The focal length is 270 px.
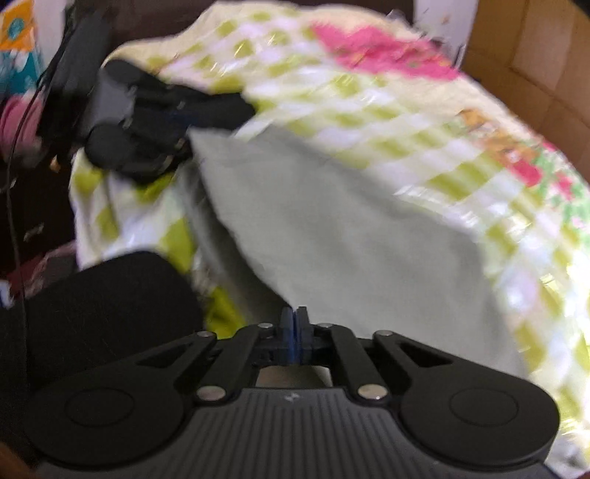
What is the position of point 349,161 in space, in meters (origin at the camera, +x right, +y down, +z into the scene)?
(0.075, -0.114, 0.342)

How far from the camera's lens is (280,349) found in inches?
3.63

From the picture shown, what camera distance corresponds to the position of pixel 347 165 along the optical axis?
1.063 feet

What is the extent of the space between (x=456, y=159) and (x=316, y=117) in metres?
0.256

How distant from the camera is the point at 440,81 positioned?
77.8 cm

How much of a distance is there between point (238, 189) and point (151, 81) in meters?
0.172

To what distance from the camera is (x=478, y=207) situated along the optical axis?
0.317m

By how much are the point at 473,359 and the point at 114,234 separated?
1.309 feet

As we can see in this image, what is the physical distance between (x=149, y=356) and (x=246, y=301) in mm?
151

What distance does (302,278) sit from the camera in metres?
0.228

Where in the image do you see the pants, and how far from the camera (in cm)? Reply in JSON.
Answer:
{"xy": [332, 228], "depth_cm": 26.2}

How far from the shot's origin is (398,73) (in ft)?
2.263

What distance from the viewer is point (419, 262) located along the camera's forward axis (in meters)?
0.244

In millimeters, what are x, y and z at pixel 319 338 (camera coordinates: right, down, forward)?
(10, 33, 99)

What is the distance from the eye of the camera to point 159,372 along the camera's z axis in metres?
0.061

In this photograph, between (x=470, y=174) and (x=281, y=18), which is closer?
(x=470, y=174)

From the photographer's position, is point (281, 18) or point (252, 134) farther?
point (281, 18)

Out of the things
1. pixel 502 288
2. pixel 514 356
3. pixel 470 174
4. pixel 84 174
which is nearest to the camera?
pixel 514 356
